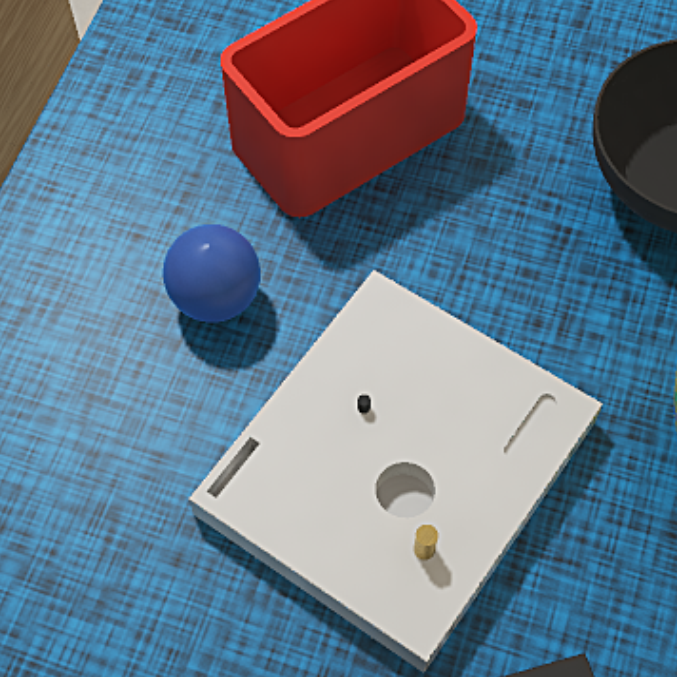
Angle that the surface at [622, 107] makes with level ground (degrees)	56
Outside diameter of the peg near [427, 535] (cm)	1.2
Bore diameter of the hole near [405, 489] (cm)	3.3
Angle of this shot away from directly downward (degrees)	29
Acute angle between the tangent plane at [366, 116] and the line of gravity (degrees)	0
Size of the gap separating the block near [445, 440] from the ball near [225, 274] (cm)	4.8
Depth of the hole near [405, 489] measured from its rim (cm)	1.8
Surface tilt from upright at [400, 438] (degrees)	90
